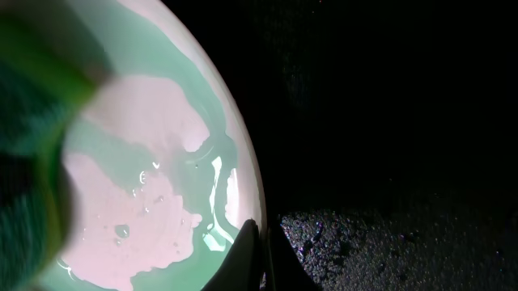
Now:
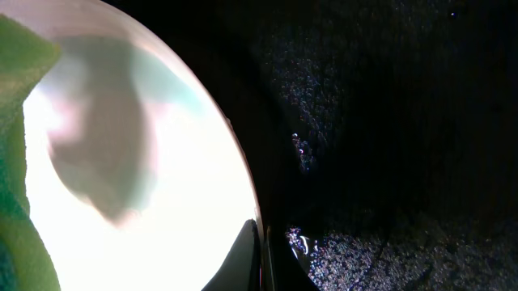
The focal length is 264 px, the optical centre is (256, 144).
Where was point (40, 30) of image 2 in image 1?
out of view
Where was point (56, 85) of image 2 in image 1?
out of view
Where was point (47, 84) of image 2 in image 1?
out of view
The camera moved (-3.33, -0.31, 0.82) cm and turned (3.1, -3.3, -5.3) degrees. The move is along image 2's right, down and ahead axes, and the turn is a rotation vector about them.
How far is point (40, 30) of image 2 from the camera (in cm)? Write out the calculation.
Match in image 1: out of view, so can't triangulate
Estimated depth ≈ 12.0 cm
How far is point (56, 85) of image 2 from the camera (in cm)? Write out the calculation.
Match in image 1: out of view, so can't triangulate
Estimated depth ≈ 12.1 cm
